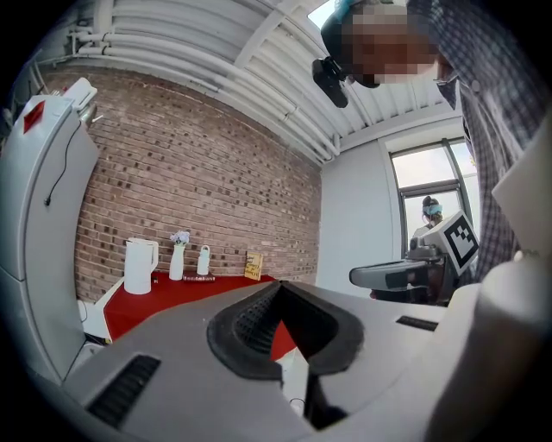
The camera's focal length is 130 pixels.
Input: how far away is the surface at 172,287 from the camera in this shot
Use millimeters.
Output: 584 millimeters
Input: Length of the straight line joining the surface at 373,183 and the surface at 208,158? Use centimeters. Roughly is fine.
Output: 198 centimeters
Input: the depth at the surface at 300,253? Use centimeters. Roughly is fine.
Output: 170 centimeters
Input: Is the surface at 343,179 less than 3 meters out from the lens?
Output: yes
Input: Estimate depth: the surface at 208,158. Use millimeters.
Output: 1032 millimeters
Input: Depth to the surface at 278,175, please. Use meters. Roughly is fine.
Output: 1.54 meters
